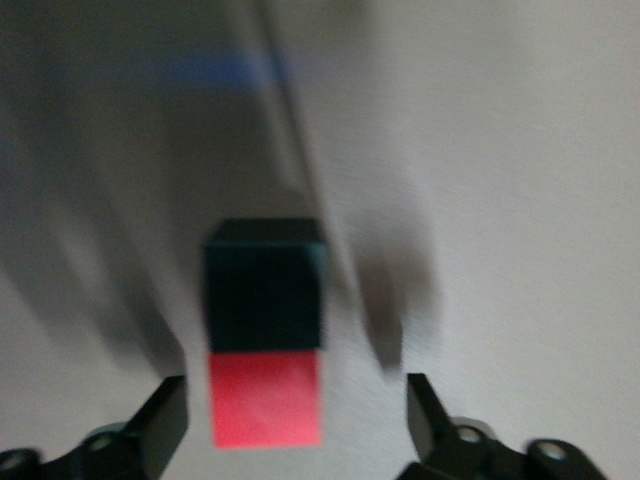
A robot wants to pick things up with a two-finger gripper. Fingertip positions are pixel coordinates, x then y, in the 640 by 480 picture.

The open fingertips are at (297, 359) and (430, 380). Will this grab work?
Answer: No

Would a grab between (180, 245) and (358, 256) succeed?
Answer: Yes

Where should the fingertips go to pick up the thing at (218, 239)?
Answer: [[191, 320], [350, 318]]

